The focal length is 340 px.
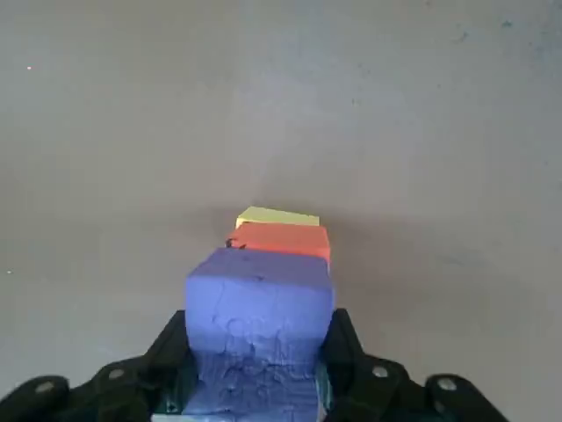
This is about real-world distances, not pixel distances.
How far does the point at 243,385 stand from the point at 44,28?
0.342 meters

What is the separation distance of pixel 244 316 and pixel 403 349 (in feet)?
0.843

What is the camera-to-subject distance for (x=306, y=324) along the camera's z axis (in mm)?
113

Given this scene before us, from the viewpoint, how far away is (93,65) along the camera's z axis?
29.4 centimetres

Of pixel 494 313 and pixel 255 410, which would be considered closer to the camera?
pixel 255 410

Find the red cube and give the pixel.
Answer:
[282, 239]

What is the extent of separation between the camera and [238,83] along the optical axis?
0.943ft

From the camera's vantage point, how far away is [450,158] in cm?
28.5

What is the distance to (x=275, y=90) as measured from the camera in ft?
0.939

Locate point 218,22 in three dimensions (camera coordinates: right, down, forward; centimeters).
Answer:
(-5.4, -16.0, 28.1)

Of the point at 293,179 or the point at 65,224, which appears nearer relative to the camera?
the point at 293,179

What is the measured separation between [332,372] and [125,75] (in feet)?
0.974

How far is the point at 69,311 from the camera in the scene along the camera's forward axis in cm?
33.6

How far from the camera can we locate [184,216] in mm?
311

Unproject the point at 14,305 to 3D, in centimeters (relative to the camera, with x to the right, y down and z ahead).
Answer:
(-27.2, 9.2, 34.0)

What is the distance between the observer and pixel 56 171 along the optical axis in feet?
1.026

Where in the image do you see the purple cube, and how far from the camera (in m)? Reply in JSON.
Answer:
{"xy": [258, 312], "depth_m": 0.113}

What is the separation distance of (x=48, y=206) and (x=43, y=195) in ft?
0.035

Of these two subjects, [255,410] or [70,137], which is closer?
[255,410]
